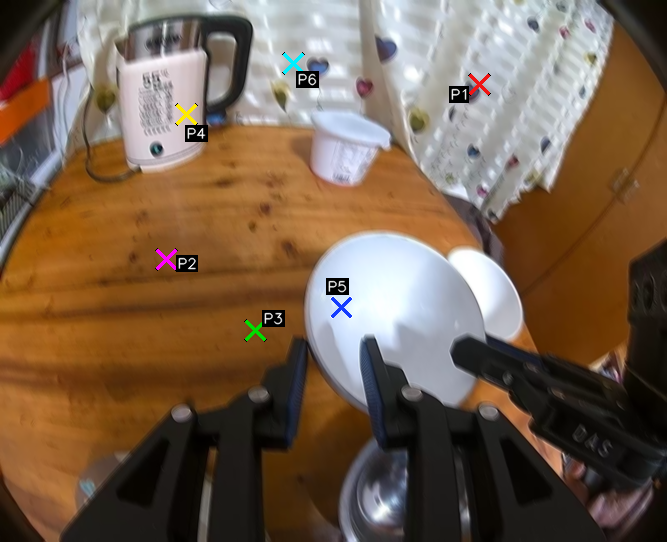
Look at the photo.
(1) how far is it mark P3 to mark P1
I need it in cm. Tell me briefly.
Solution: About 84.7 centimeters.
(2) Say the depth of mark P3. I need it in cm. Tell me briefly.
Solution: Roughly 20.8 centimeters from the viewpoint.
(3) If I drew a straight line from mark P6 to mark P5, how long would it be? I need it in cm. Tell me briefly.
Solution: About 52.7 centimeters apart.
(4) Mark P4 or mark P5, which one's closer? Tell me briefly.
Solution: Mark P5.
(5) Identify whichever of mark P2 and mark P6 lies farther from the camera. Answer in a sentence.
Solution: Mark P6 is the farther one.
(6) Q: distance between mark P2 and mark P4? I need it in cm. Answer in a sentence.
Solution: I get 22.0 centimeters.
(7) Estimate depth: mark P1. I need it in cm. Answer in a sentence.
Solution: I'd say 49.4 centimeters.
